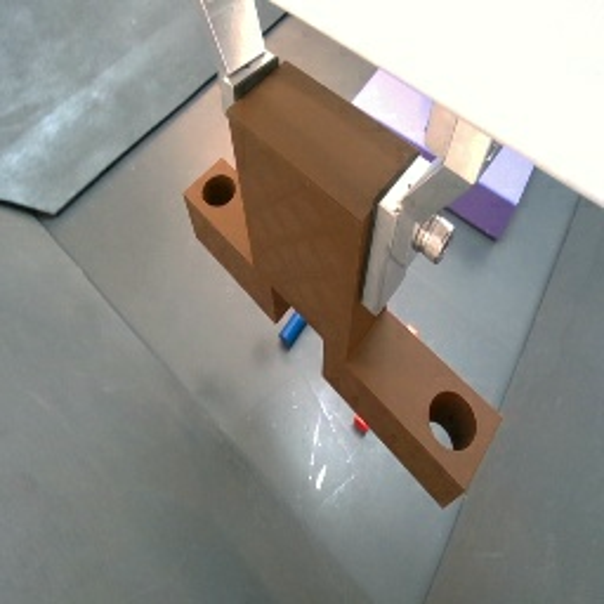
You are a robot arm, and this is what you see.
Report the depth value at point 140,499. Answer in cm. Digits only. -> 27.4
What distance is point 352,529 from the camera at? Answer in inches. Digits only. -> 13.4
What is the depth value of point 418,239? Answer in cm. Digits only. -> 10.8
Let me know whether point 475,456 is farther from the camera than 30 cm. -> No
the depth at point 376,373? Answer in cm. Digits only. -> 15.6
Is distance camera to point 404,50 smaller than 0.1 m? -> Yes
